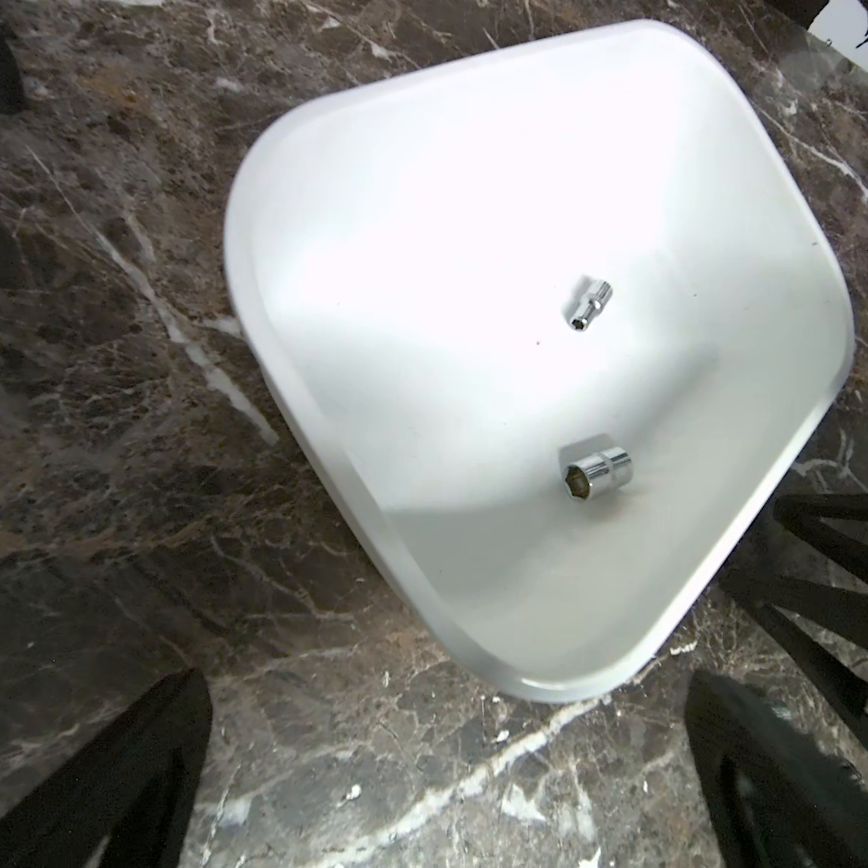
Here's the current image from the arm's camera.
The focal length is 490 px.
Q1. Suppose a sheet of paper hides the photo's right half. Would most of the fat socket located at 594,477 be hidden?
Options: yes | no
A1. yes

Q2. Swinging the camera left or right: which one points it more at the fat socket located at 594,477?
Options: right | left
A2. right

